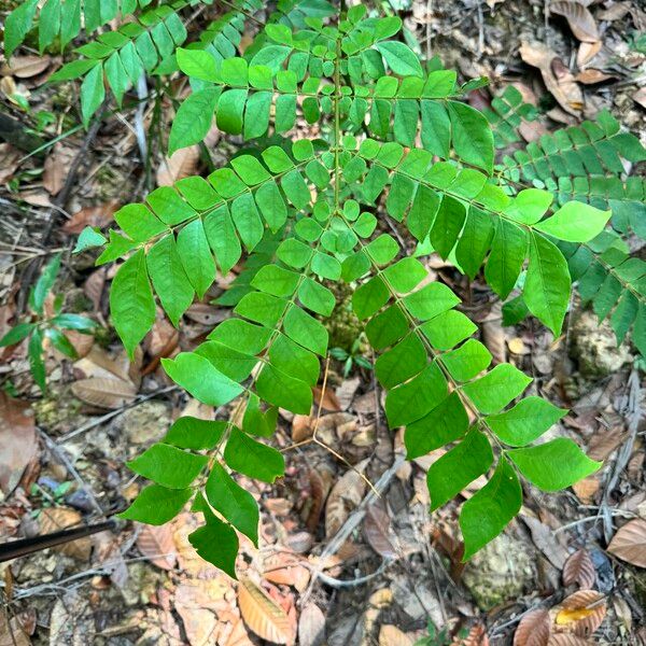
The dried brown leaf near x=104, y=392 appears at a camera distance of 63.3 cm.
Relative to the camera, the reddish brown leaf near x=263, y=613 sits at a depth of 56.5 cm.
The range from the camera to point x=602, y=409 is 66.5 cm.
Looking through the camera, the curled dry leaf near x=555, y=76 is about 76.2 cm away.
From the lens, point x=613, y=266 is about 49.8 cm away.
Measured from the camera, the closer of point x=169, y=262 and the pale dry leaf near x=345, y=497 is point x=169, y=262.
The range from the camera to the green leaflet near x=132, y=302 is 40.2 cm.
